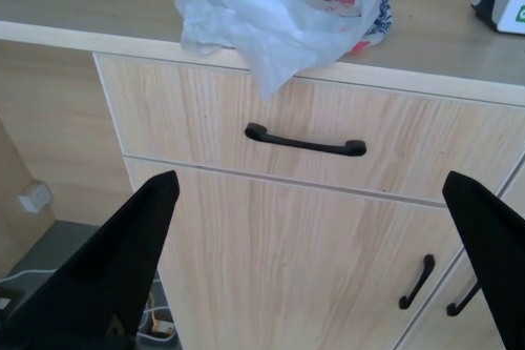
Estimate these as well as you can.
The maximum extent of the drawer @ (185, 106) is roughly 43.2 cm.
Looking through the camera, the white plastic shopping bag is about 27.3 cm away.
The estimated depth of the drawer @ (185, 106) from the camera is 36.3 cm.
